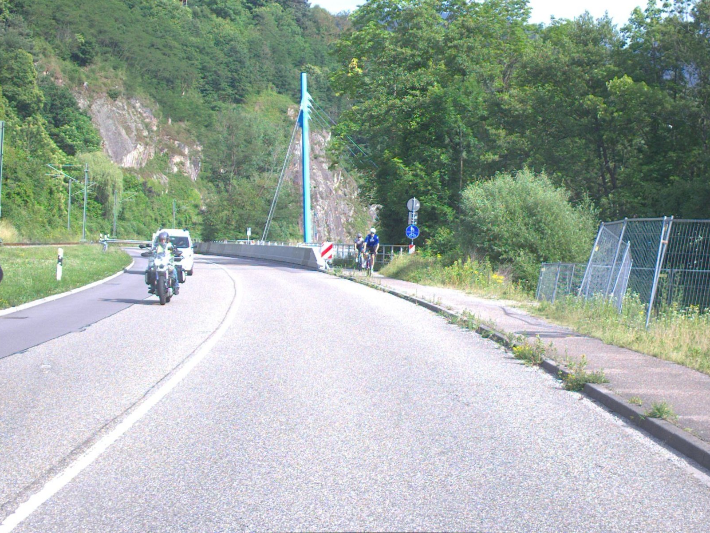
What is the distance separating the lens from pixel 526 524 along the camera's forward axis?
26.8 ft

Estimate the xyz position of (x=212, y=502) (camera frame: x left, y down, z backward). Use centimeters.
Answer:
(83, 136, -887)

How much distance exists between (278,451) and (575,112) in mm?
57917

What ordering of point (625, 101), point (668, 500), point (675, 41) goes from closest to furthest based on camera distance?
point (668, 500) → point (675, 41) → point (625, 101)

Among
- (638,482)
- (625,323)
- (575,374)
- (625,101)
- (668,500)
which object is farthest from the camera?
(625,101)

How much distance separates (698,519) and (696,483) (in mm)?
1308

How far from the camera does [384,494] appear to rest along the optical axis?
9.13m

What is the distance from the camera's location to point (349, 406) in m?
14.0

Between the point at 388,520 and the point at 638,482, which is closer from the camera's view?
the point at 388,520

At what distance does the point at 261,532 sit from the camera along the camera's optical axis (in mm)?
7970

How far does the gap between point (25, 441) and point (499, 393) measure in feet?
17.7

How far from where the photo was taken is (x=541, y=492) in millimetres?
9249

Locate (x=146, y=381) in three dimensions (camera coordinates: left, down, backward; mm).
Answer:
(2218, 1216, -16168)

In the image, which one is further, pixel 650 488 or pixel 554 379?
pixel 554 379

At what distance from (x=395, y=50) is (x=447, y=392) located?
60732 mm

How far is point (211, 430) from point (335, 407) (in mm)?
1889

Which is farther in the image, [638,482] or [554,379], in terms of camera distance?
[554,379]

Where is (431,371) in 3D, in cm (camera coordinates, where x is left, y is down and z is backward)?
(-89, 121, -1759)

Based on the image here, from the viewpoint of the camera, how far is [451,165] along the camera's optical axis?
233 feet

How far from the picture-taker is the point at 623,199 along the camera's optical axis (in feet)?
204

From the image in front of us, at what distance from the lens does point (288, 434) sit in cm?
1194

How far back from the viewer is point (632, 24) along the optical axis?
2678 inches

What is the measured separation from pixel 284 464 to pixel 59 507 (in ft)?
6.84
